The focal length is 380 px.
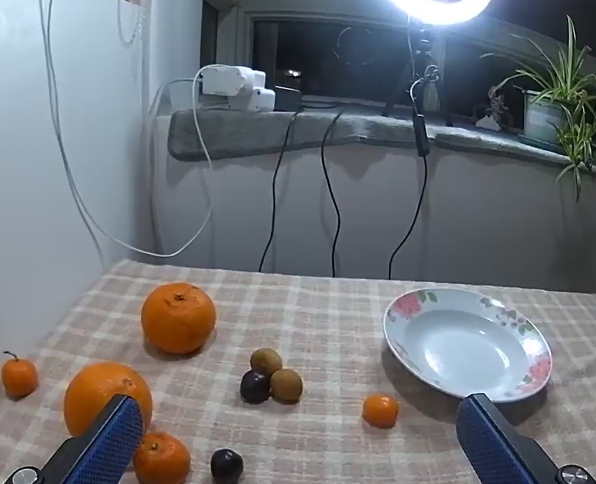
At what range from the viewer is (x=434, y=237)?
25.45 inches

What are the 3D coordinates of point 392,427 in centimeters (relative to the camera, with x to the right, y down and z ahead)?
(7.5, 14.3, 26.1)

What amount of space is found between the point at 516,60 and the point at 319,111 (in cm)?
107.7

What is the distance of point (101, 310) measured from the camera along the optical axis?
383 mm

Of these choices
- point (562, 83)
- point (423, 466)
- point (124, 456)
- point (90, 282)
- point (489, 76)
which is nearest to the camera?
point (124, 456)

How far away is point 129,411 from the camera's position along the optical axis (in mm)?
92

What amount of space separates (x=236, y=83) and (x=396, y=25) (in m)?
0.901

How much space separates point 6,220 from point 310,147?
44.8cm

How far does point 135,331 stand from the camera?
358 mm

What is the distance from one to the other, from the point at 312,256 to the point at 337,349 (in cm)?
33.0

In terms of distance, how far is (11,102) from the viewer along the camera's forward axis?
0.859ft

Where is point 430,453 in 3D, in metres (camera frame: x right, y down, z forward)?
(0.100, 0.155, 0.234)

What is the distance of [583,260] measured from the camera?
64.3 cm

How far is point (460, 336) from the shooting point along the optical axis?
1.191 ft

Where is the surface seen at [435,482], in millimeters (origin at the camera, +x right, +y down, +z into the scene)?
(97, 165, 209)

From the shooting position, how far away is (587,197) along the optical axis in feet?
1.933

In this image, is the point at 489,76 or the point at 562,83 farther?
the point at 489,76

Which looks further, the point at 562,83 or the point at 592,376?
the point at 562,83

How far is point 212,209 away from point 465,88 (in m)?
1.064

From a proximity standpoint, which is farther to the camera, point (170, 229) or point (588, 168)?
point (170, 229)

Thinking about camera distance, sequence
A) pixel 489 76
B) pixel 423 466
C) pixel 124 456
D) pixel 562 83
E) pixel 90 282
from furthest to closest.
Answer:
pixel 489 76 > pixel 562 83 > pixel 90 282 > pixel 423 466 > pixel 124 456

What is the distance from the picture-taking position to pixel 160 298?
0.327 meters

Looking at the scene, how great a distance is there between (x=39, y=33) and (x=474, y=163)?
65.0 cm
